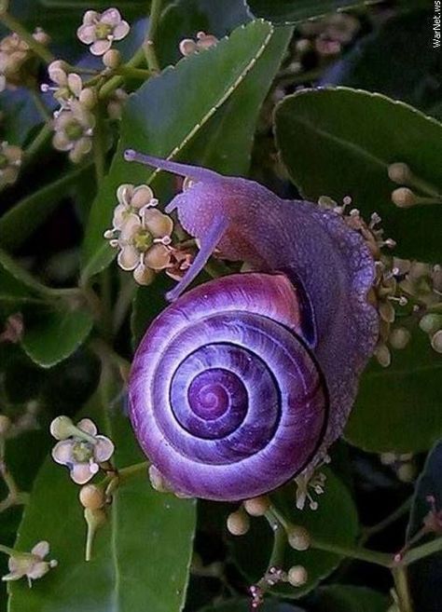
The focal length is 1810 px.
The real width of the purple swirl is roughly 1.8 centimetres.
